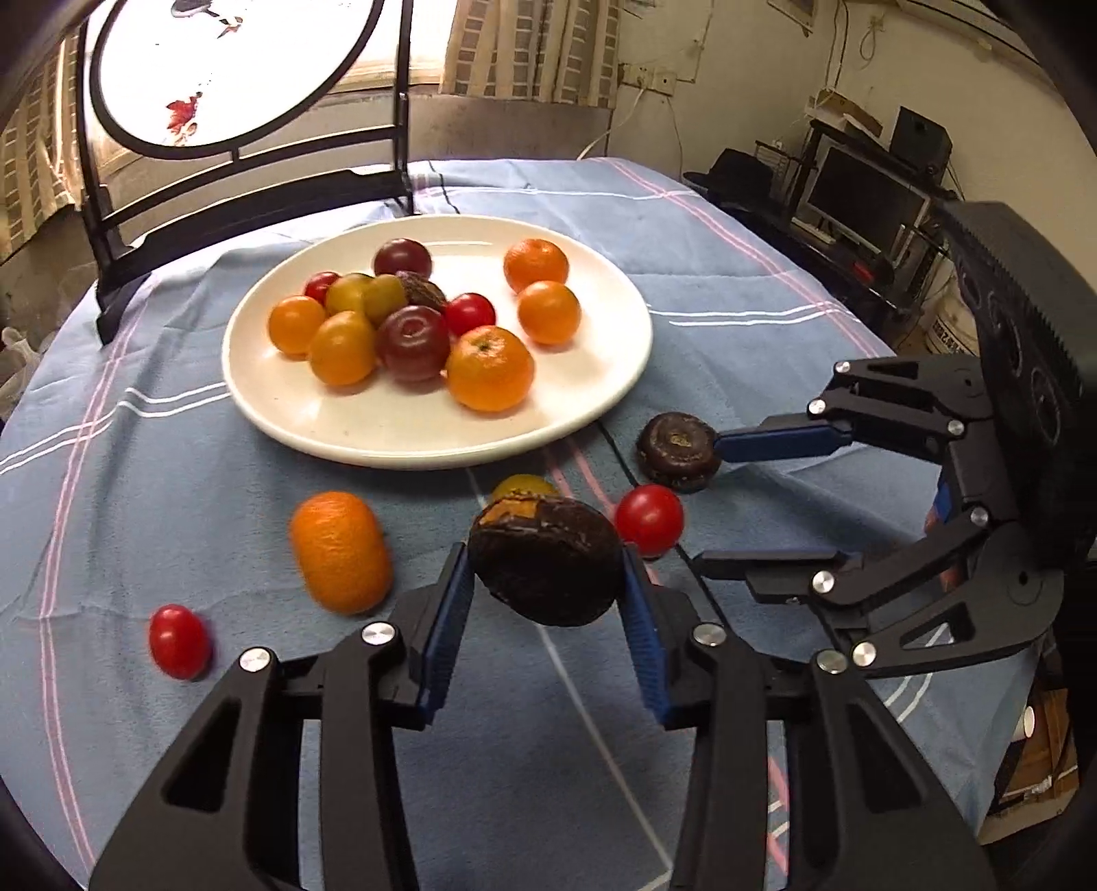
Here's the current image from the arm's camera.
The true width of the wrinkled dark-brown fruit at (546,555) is 3.9 cm.
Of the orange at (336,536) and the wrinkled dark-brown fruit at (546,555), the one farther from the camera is the orange.
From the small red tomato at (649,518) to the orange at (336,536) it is 11.5 cm.
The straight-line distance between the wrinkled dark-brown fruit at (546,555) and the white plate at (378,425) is 13.1 cm.
